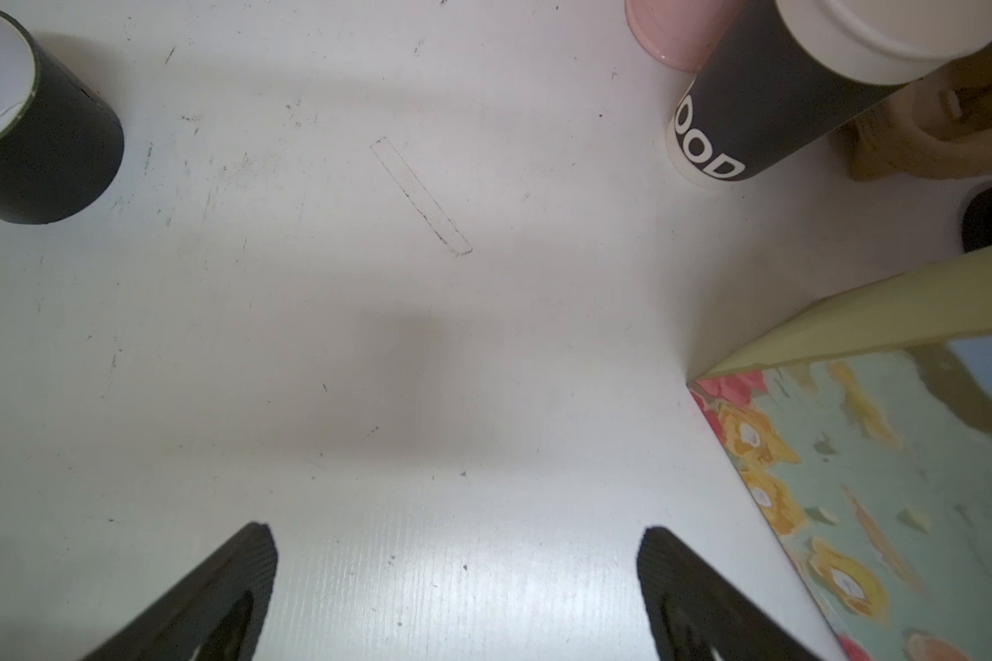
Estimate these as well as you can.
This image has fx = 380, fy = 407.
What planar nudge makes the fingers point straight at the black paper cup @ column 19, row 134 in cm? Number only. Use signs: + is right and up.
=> [-20.5, 8.8]
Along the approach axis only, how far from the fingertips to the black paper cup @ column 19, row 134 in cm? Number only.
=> 14.0
